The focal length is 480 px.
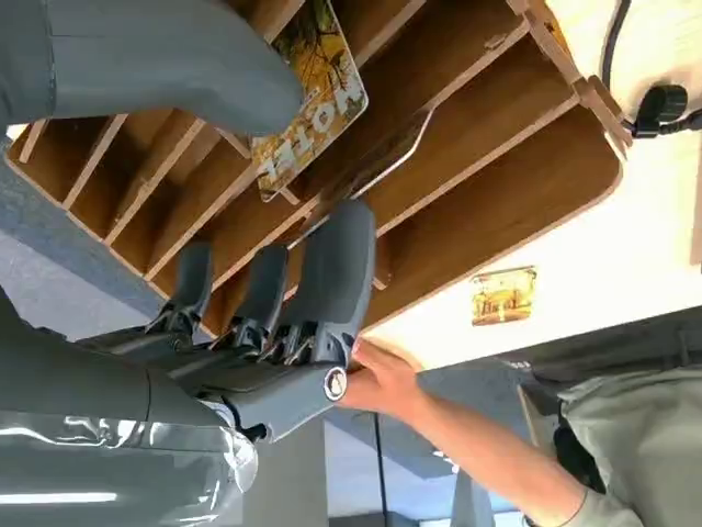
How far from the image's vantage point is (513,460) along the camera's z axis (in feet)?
2.000

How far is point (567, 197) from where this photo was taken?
0.167 meters

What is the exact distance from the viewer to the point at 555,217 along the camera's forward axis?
0.549 ft

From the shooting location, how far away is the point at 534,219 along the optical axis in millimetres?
173

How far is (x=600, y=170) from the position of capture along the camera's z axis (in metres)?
0.161

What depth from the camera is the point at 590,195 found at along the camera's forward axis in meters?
0.161
